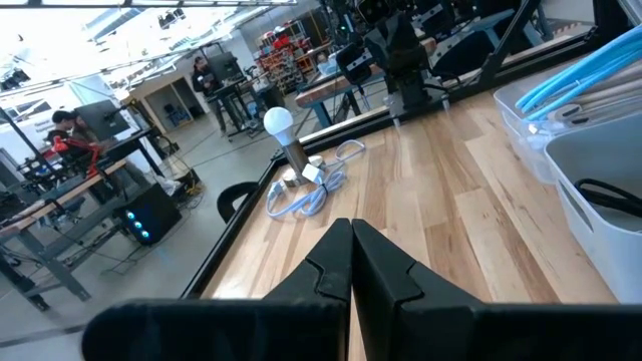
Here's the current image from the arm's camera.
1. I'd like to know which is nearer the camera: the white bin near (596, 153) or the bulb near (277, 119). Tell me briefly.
I'd say the white bin.
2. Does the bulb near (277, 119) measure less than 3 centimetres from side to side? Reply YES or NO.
NO
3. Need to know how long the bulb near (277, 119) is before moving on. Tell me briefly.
It comes to about 7.7 centimetres.
